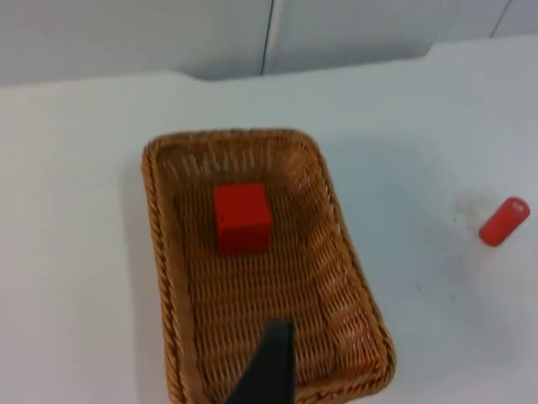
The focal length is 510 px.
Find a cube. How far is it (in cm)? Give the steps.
Pixel: (243, 218)
Endpoints: (240, 182), (246, 253)
Span in pixels = √((246 − 240)² + (253 − 182)²) = 71 px
True span ≈ 7.2 cm
Distance = focal length × true span ÷ span in pixels = 510 × 7.2 ÷ 71 = 51.7 cm
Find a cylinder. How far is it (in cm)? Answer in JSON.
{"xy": [504, 221], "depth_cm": 57.6}
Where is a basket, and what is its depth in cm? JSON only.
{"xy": [160, 245], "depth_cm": 46.7}
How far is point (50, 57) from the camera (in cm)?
62.8
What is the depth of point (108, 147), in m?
0.61
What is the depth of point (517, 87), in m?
0.80
